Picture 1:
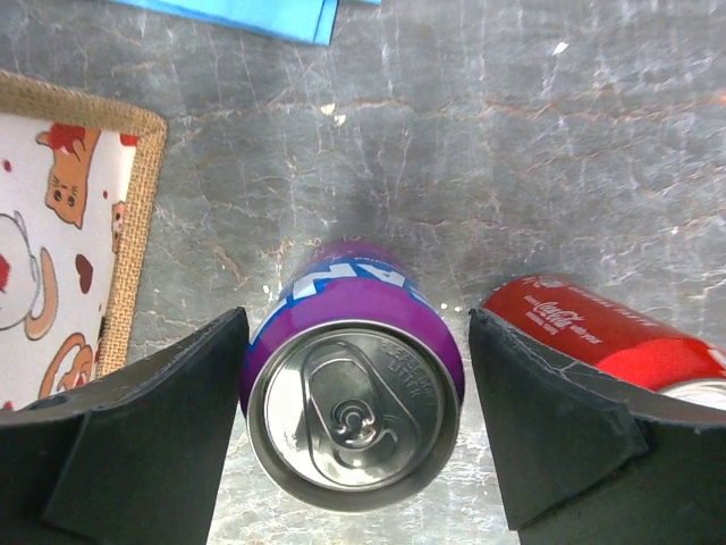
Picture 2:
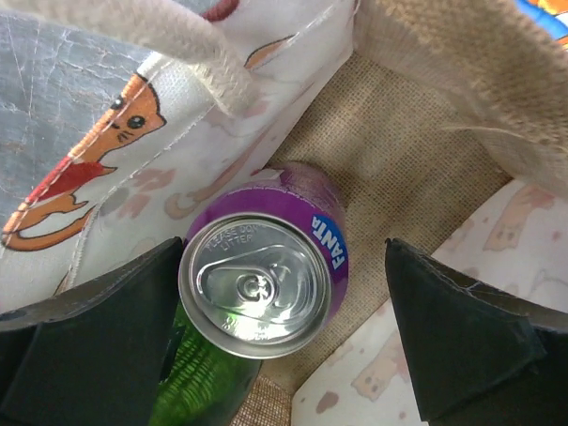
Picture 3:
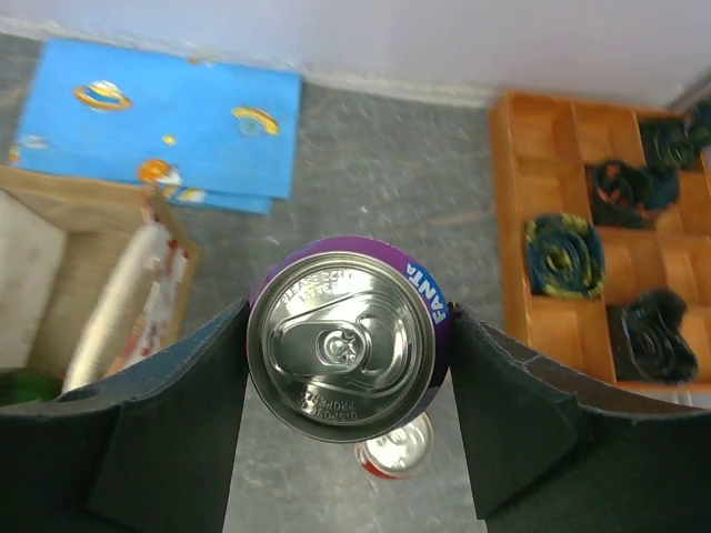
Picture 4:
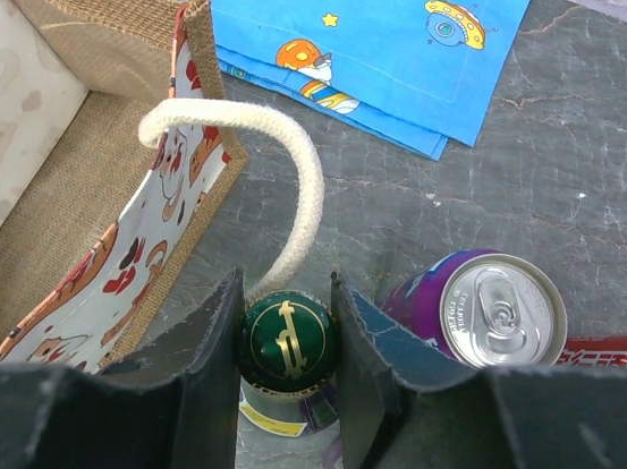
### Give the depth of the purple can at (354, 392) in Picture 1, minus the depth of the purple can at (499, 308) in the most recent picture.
-3.0 inches

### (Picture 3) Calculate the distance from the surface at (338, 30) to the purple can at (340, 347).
17.8 inches

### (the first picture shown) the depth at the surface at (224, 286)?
8.6 inches

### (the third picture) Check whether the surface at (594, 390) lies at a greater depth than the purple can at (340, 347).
no

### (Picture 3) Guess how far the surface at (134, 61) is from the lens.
19.3 inches

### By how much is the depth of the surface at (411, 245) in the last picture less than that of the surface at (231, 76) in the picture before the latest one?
7.6 inches

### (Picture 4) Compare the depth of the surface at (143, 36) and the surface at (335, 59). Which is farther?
the surface at (335, 59)

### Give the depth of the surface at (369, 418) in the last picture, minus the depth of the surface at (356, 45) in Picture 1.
-4.9 inches

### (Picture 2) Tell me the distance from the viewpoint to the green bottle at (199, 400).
5.5 inches

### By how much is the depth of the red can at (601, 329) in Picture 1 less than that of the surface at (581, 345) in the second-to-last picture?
13.2 inches

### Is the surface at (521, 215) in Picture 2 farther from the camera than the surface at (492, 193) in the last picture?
no

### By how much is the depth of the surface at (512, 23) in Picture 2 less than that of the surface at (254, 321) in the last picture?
2.1 inches

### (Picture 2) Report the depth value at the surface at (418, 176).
8.5 inches

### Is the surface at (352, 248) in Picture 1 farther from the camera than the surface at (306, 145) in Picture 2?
no

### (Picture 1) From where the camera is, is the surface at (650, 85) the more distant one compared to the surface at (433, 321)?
yes

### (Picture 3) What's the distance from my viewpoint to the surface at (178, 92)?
19.2 inches

